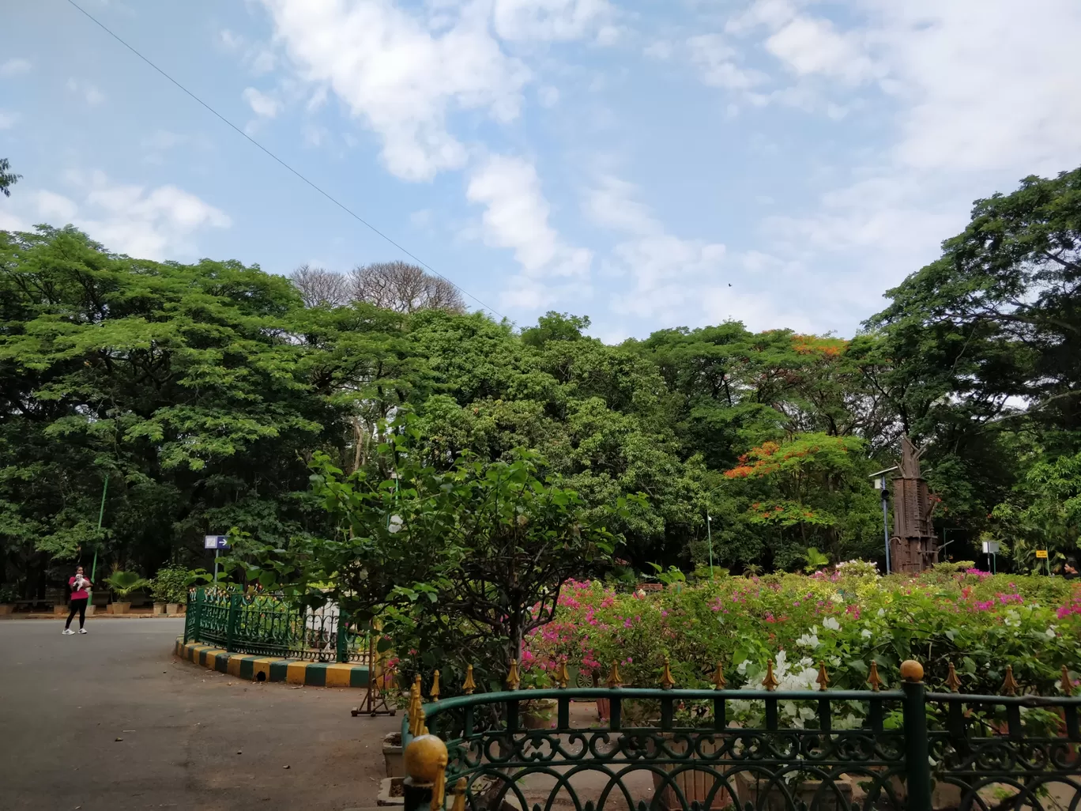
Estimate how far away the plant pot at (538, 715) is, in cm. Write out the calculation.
Edge pixels: (521, 713), (556, 713)
True span ≈ 22.0 cm
Span in pixels = 556 - 521 = 35 px
Focal length ≈ 750 px
Depth = focal length * true span / span in pixels = 750 * 22.0 / 35 = 471.4 cm
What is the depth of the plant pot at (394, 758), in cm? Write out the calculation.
Edge pixels: (391, 732), (394, 777)
True span ≈ 30.3 cm
Span in pixels = sqrt((394 - 391)^2 + (777 - 732)^2) = 45 px
Depth = focal length * true span / span in pixels = 750 * 30.3 / 45 = 505.0 cm
